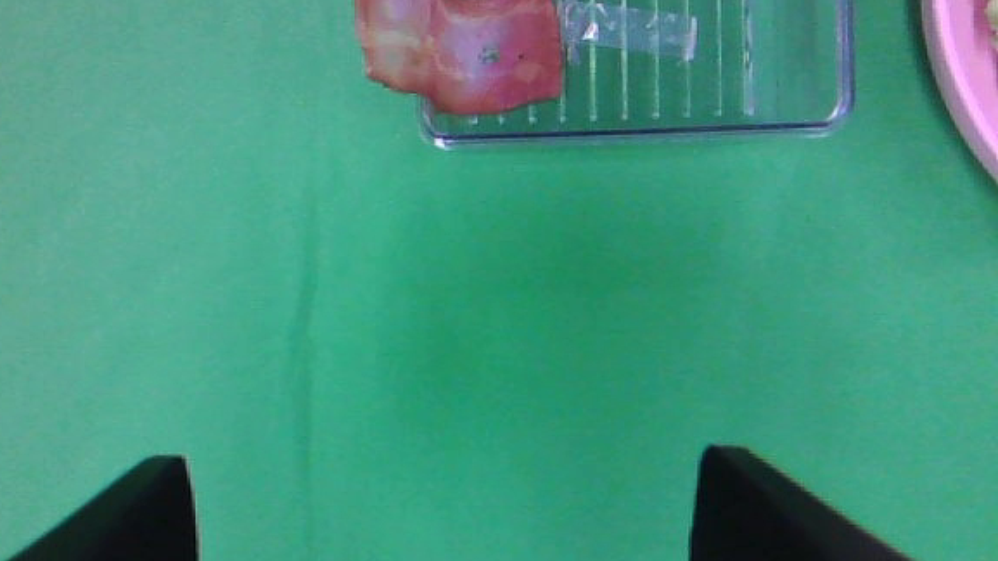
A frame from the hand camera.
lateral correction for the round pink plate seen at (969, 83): right 17.5 cm
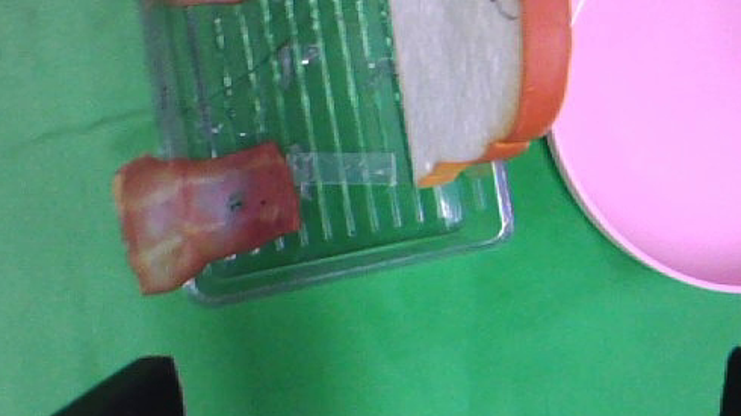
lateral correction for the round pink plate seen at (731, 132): right 15.4 cm
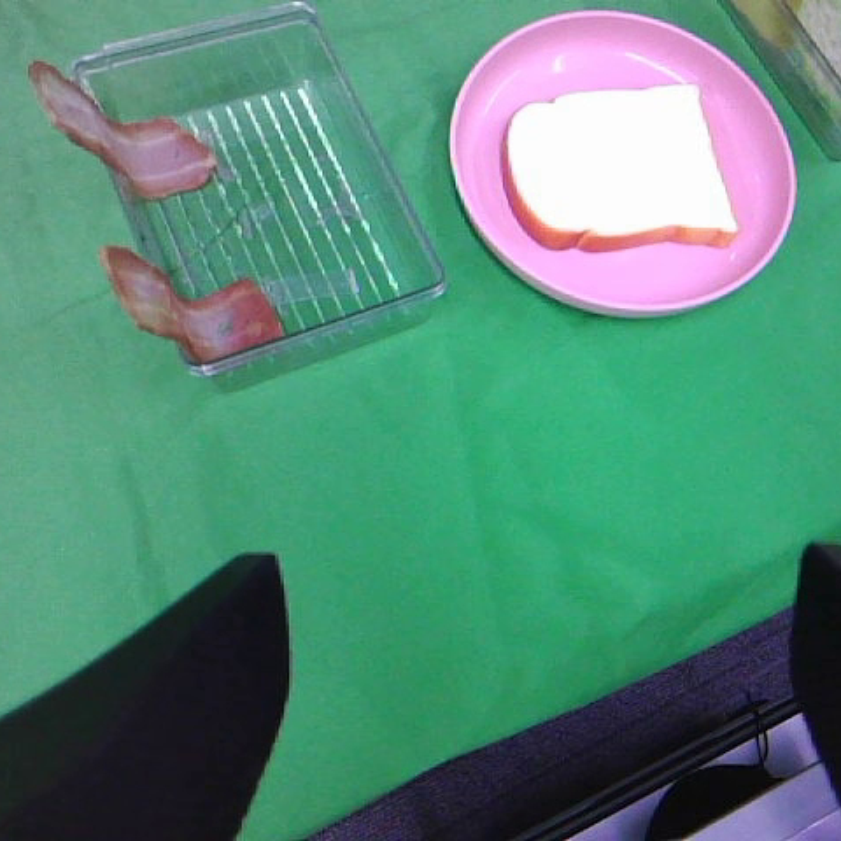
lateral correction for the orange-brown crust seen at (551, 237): right 1.3 cm
